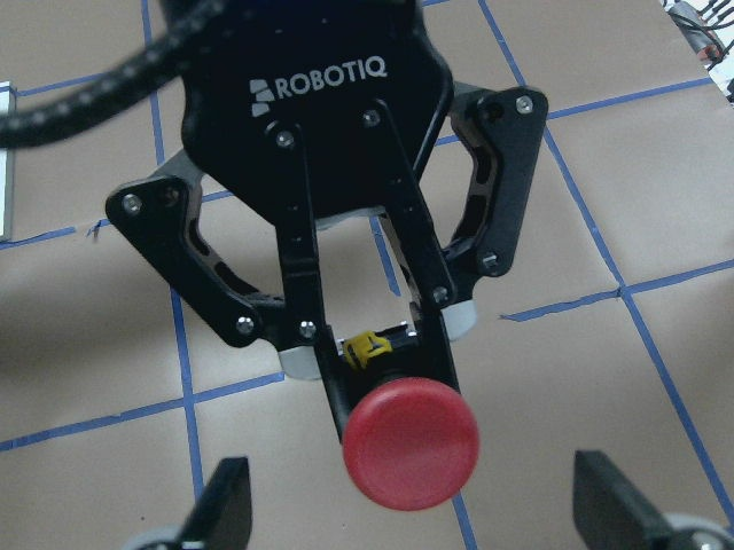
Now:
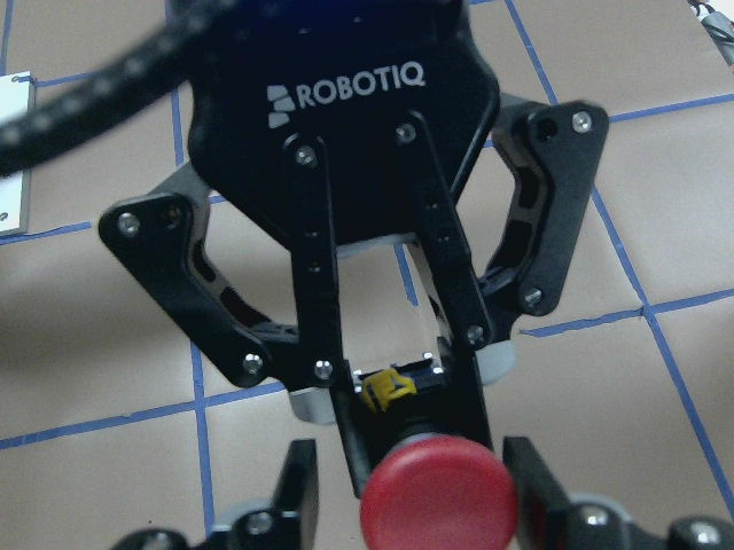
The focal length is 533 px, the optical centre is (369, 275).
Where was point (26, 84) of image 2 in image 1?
[6, 94]
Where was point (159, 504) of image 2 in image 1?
[152, 501]
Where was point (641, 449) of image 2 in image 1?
[623, 425]
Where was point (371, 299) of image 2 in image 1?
[354, 291]
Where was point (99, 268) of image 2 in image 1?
[84, 272]
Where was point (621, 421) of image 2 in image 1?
[602, 399]
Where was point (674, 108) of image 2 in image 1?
[643, 95]
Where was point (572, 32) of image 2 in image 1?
[542, 26]
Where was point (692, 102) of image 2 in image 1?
[660, 89]
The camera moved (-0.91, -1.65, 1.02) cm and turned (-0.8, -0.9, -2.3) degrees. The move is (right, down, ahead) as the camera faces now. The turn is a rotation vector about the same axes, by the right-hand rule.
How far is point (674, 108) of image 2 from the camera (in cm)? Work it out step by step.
Match in image 1: (643, 95)
Lens distortion: small
Without the rotation = (643, 95) rotated by (0.8, 0.9, 2.3) degrees = (662, 97)
Parallax in x = 662 - 674 = -12 px
Pixels from centre = 662 - 369 = 293 px
Depth = (focal length * move right - pixels from centre * move ahead) / parallax = (533 * (-0.91) - 293 * 1.02) / (-12) = (-485.03 - 298.86) / (-12) = -783.89 / (-12) = 65.3 cm
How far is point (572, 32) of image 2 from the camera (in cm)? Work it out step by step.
Match in image 1: (542, 26)
Lens distortion: small
Without the rotation = (542, 26) rotated by (0.8, 0.9, 2.3) degrees = (563, 23)
Parallax in x = 563 - 572 = -9 px, too small to triangulate
Depth by eye ~ 72.1 cm
